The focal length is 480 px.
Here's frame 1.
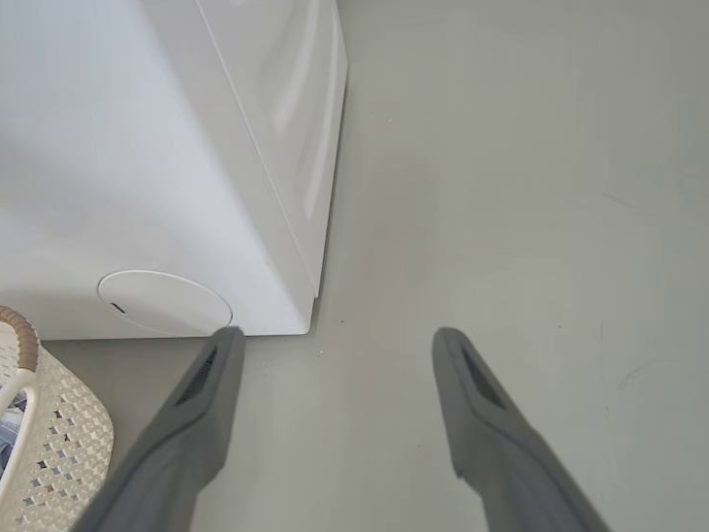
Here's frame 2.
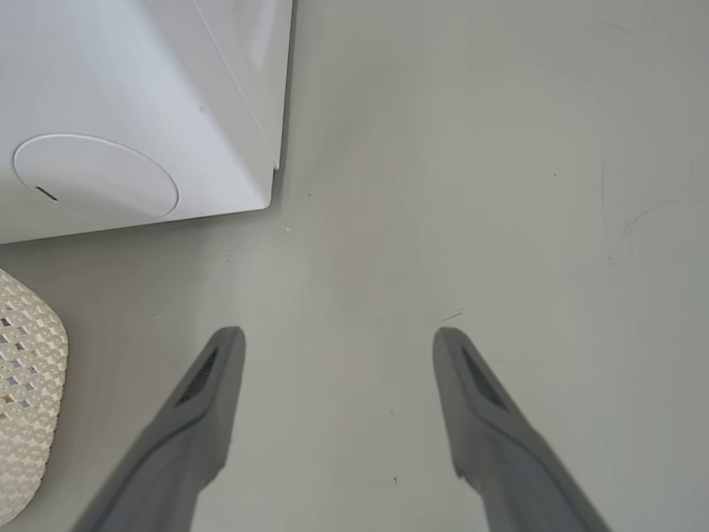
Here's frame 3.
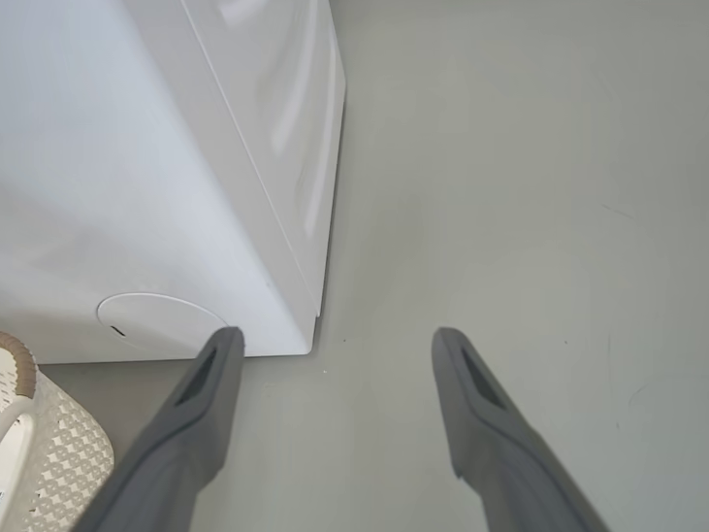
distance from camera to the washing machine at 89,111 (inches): 8
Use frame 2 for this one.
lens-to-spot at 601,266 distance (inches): 12
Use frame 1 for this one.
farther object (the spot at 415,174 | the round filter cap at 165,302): spot at 415,174
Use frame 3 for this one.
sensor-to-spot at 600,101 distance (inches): 20
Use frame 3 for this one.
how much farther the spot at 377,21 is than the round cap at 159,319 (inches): 13
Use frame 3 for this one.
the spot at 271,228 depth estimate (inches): 13
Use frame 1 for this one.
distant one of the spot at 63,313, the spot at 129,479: spot at 63,313
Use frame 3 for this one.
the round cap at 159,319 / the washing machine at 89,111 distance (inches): 8
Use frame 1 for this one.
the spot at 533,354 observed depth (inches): 15
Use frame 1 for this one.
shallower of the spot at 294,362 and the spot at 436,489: spot at 436,489
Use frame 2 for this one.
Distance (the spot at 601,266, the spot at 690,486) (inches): 5
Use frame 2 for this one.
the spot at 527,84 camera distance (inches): 15
